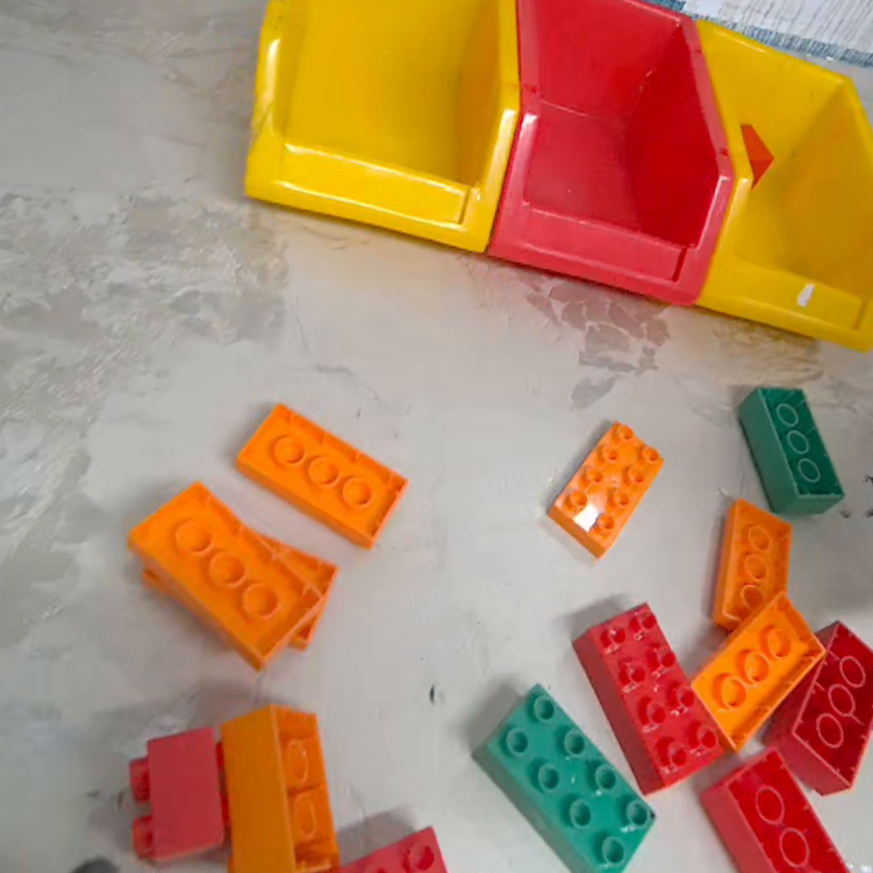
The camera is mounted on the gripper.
<question>Would a block dropped immediately to the image-right of the green lego at (x=772, y=416) crowd the space between the green lego at (x=772, y=416) and the orange brick at (x=291, y=459)?</question>
<answer>no</answer>
<question>Filling the blank in 'the green lego at (x=772, y=416) is to the ___ of the green brick at (x=539, y=755)', which word makes it false, left or right?</question>
<answer>left</answer>
<question>Is it false or true that the green brick at (x=539, y=755) lies on the side of the orange brick at (x=291, y=459) opposite the right?</question>
<answer>false</answer>
<question>Consider two claims. First: the green brick at (x=539, y=755) is farther from the lens than the green lego at (x=772, y=416). Second: the green lego at (x=772, y=416) is farther from the lens than the green brick at (x=539, y=755). Which one is wrong, the first claim or the second claim?</question>
<answer>the first claim</answer>
